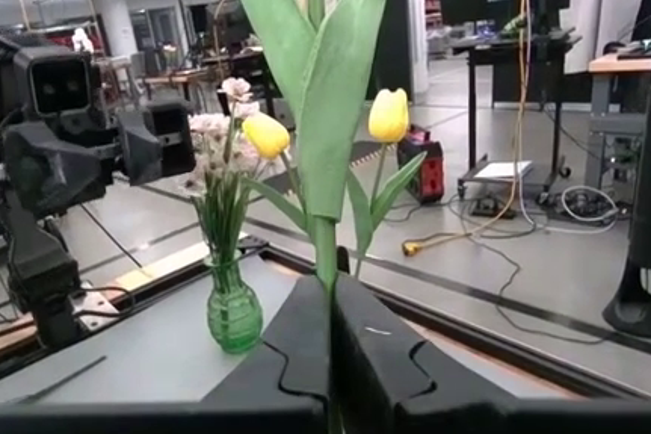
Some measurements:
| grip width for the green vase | 0.068 m. |
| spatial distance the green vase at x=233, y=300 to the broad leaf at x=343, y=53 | 0.550 m. |
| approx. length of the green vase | 0.126 m. |
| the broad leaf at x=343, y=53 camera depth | 0.114 m. |
